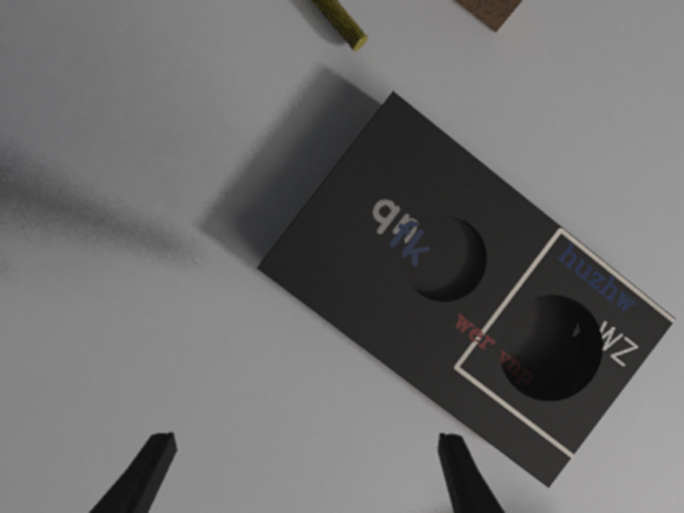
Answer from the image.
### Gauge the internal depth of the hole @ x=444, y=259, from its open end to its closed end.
0.4 centimeters

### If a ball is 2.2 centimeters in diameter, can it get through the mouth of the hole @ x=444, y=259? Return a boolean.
true

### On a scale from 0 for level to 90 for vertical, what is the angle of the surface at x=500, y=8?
90°

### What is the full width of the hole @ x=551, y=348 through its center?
4.2 centimeters

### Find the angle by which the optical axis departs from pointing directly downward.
3°

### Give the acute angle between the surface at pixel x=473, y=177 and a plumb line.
90°

